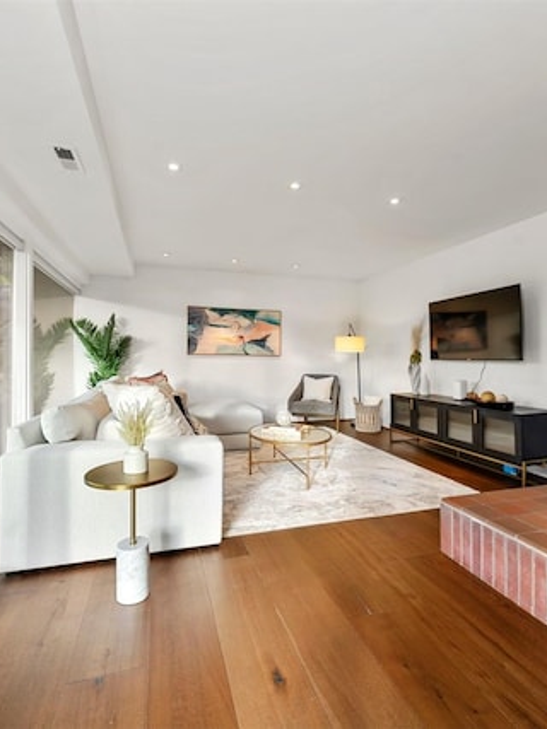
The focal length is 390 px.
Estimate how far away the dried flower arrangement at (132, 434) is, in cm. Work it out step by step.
Edge pixels: (134, 402), (134, 475)
Actual size ≈ 34.5 cm
Size in the image = 475 - 402 = 73 px
Depth = focal length · actual size / size in the image = 390 · 34.5 / 73 = 184.3 cm
